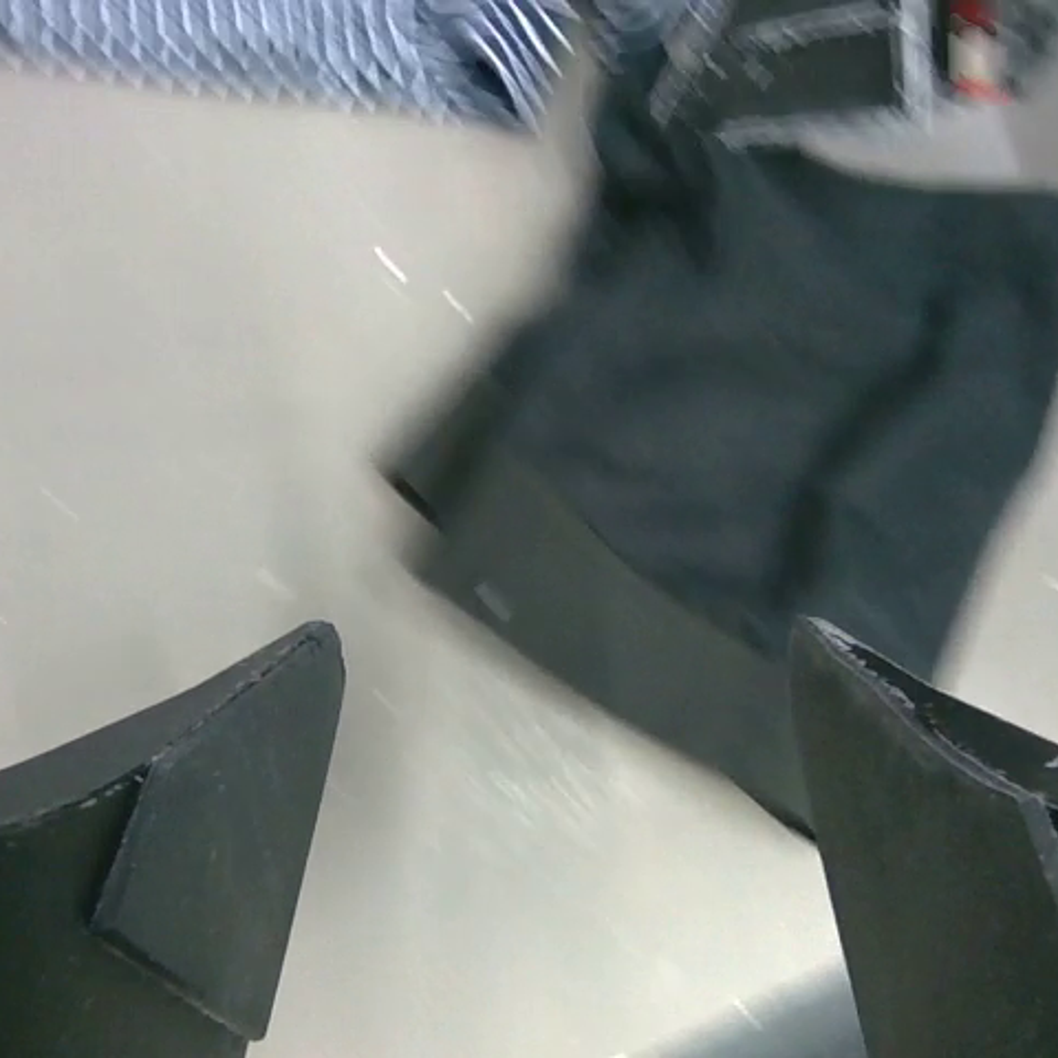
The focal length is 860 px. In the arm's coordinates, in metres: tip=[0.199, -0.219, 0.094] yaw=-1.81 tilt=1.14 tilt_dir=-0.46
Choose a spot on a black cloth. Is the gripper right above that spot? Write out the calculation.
Black cloth: at (772, 408)
Spot straight below the gripper: (429, 668)
Offset right in the image: about 0.109 m
Offset up in the image: about 0.085 m
Image right, in the arm's axes = (cos(yaw), sin(yaw)) = (cos(-1.81), sin(-1.81)) = (-0.237, -0.972)
Image up, in the arm's axes = (-sin(yaw), cos(yaw)) = (0.972, -0.237)
Move = offset right * image right + offset up * image up = 0.109 * (-0.237, -0.972) + 0.085 * (0.972, -0.237) = (0.057, -0.126) m
New position = tip + move = (0.199, -0.219) + (0.057, -0.126) = (0.256, -0.345) m
Length of the move = sqrt(0.057^2 + (-0.126)^2) = 0.138 m
Lined up (within 0.02 m)? 0.138 >= 0.02, so no
